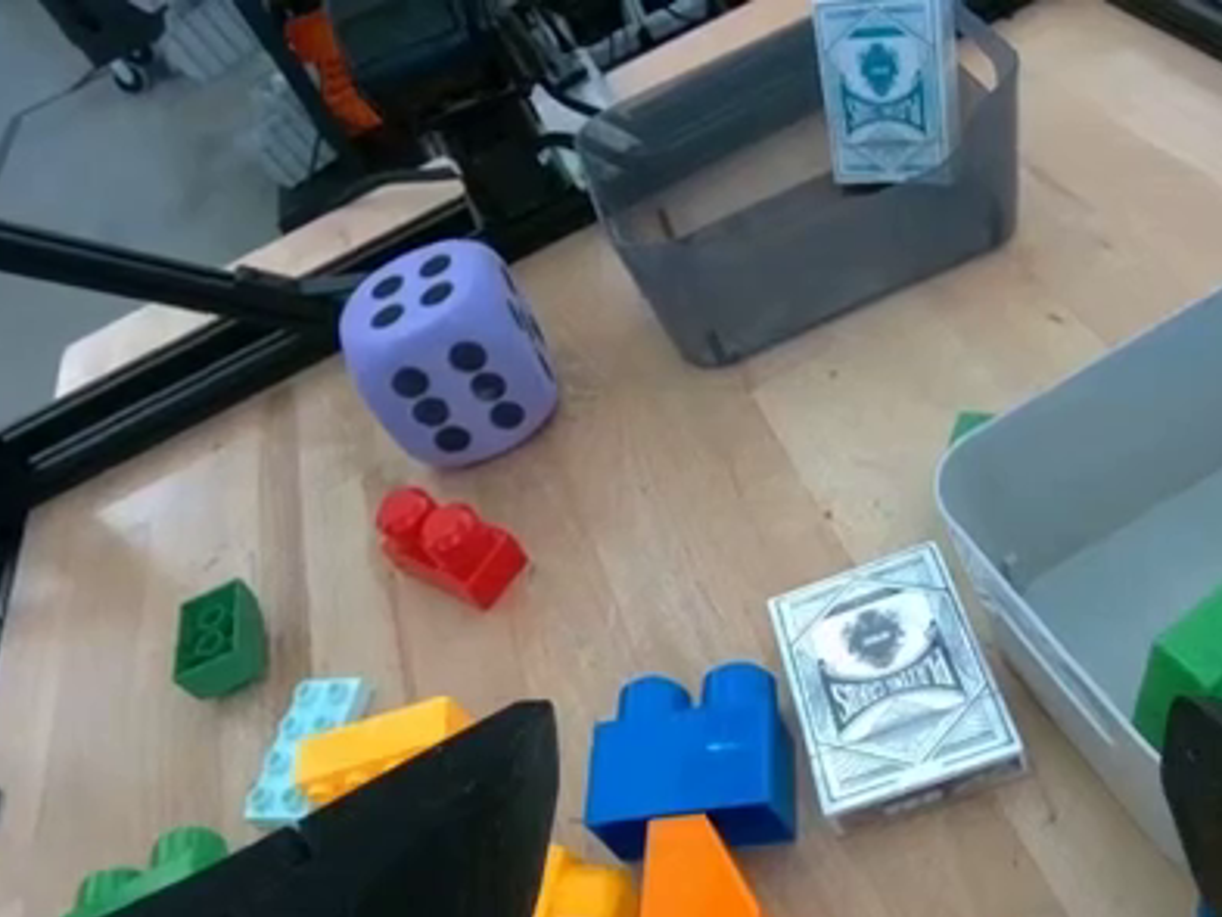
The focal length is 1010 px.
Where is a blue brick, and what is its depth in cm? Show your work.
Location: (688, 760)
Endpoints: (589, 773), (792, 748)
Apparent span = √((792 − 589)² + (773 − 748)²) = 205 px
True span ≈ 6.8 cm
Depth = focal length × true span / apparent span = 1010 × 6.8 / 205 = 33.5 cm
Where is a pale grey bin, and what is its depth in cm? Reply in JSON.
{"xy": [1214, 452], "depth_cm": 35.9}
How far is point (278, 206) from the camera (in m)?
2.629
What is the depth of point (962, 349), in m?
0.450
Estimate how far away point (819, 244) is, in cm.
45.2
